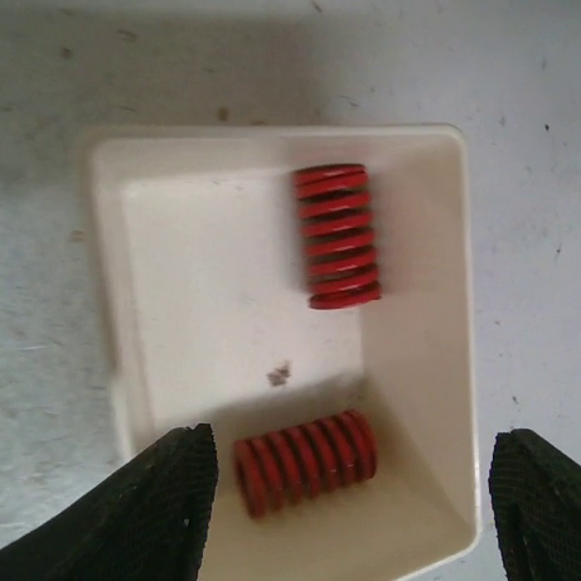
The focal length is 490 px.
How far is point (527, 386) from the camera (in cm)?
27.3
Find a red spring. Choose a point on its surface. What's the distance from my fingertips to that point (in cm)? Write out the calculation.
Where the fingertips would meet: at (359, 457), depth ≈ 9.5 cm
Red spring: at (320, 455), depth ≈ 19.0 cm
Forward = object depth - fingertip depth = 19.0 - 9.5 = 9.5 cm
Right of the fingertips ≈ -1.4 cm
Down from the fingertips ≈ 3.3 cm
Distance = √(forward² + right² + down²) = √(9.5² + (-1.4)² + 3.3²) = 10.2 cm
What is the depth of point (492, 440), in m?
0.265
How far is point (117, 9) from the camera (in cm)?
17.0
